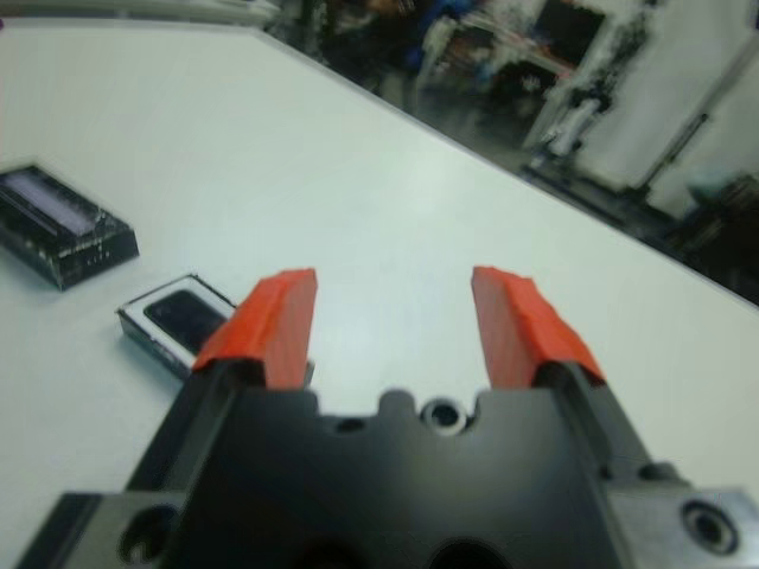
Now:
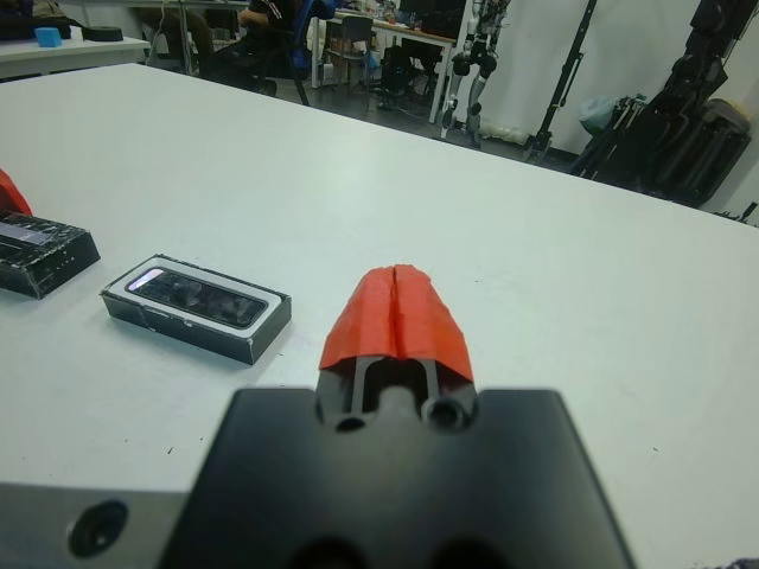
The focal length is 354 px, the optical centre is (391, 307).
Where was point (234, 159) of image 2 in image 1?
[312, 165]
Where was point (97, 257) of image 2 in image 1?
[136, 255]
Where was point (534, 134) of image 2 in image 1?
[632, 185]
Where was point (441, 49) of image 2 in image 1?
[555, 76]
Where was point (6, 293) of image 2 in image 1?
[32, 274]
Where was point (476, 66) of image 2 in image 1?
[589, 102]
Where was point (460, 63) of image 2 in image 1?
[574, 96]
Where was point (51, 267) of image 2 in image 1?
[81, 261]
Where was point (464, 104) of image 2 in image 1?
[564, 138]
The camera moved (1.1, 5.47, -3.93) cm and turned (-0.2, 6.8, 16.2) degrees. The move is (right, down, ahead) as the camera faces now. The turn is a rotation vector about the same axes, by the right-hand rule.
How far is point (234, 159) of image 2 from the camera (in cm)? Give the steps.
Match in image 1: (312, 165)
Lens distortion: small
Corrected for the turn = (312, 165) rotated by (0.2, -6.8, -16.2) degrees = (228, 193)
Disparity in y = 193 - 159 = 34 px
Pixels from centre = 193 - 307 = -114 px
Depth = (focal length · move down - pixels from centre · move ahead) / disparity = (354 · 5.47 - (-114) · (-3.93)) / 34 = (1936.38 - 448.02) / 34 = 1488.36 / 34 = 43.8 cm
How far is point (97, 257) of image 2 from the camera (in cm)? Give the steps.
Match in image 1: (136, 255)
Lens distortion: small
Corrected for the turn = (136, 255) rotated by (0.2, -6.8, -16.2) degrees = (61, 335)
Disparity in y = 335 - 257 = 78 px
Pixels from centre = 335 - 307 = 28 px
Depth = (focal length · move down - pixels from centre · move ahead) / disparity = (354 · 5.47 - 28 · (-3.93)) / 78 = (1936.38 - (-110.04)) / 78 = 2046.42 / 78 = 26.2 cm
